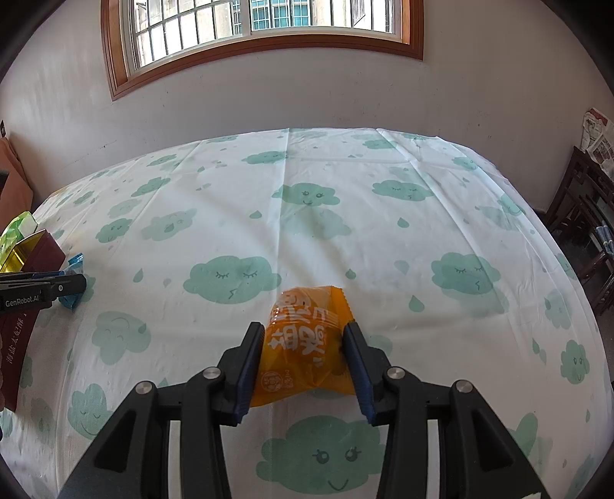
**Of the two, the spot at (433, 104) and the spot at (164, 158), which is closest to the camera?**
the spot at (164, 158)

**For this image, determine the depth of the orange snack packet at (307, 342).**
about 9.2 cm

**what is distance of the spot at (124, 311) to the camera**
about 14.5 cm

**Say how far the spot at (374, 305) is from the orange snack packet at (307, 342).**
about 6.8 cm

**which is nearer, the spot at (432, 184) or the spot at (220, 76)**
the spot at (432, 184)

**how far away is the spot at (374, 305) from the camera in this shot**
about 14.3 cm

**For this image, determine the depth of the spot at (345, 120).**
about 89.8 cm

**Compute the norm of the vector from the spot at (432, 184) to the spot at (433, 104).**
about 95.3 cm

